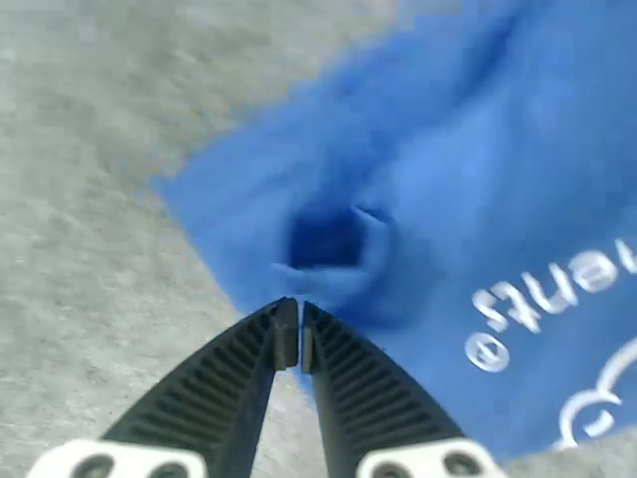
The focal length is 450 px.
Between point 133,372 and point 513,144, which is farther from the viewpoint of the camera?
point 133,372

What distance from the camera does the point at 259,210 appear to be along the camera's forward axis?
0.156 metres

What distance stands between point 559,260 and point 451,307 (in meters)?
0.039

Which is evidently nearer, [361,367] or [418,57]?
[361,367]

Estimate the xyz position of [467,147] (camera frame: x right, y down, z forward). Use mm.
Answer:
(44, -29, 144)

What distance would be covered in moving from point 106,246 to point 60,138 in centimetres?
4.1

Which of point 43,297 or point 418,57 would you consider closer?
point 418,57

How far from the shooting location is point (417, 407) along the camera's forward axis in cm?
9.0

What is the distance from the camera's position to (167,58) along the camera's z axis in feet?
0.462

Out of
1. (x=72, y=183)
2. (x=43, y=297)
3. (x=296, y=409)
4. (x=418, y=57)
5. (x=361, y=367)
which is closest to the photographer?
(x=361, y=367)

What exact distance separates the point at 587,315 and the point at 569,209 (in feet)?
0.130

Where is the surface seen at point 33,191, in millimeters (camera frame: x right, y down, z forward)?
(-106, -17, 161)

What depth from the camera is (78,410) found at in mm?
209

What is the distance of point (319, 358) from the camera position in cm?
10.9

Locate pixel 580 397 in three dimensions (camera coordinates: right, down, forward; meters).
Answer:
(0.096, 0.060, 0.172)

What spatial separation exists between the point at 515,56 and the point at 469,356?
4.06 inches

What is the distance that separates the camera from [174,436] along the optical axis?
8.0cm

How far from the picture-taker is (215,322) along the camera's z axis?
186 millimetres

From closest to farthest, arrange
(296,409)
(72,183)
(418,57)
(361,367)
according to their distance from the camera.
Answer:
(361,367)
(418,57)
(72,183)
(296,409)

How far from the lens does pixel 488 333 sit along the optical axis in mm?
162

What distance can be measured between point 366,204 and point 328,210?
13 millimetres

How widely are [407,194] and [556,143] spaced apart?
48 millimetres

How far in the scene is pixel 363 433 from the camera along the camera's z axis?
0.084 m
